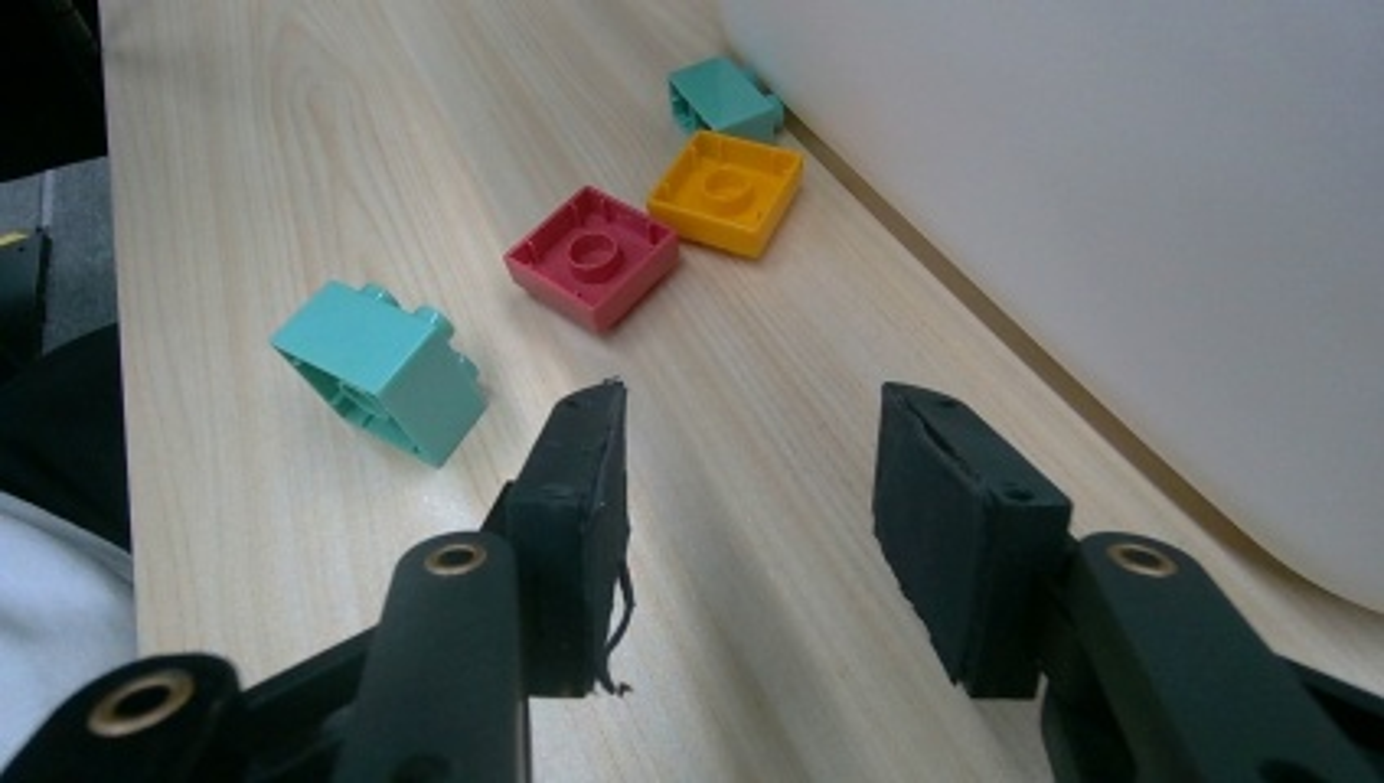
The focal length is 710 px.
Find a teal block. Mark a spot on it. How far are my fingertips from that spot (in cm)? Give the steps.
Where the fingertips would meet: pixel (746, 432), depth: about 11.2 cm
Teal block: pixel (373, 353), depth: about 14.1 cm
Forward = object depth - fingertip depth = 14.1 - 11.2 = 2.9 cm
Right of the fingertips: about -7.2 cm
Down from the fingertips: about -1.4 cm
Distance = sqrt(forward^2 + right^2 + down^2) = sqrt(2.9^2 + (-7.2)^2 + (-1.4)^2) = 7.9 cm
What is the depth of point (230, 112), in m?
0.249
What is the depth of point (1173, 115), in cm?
10.2
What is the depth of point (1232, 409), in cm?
11.7
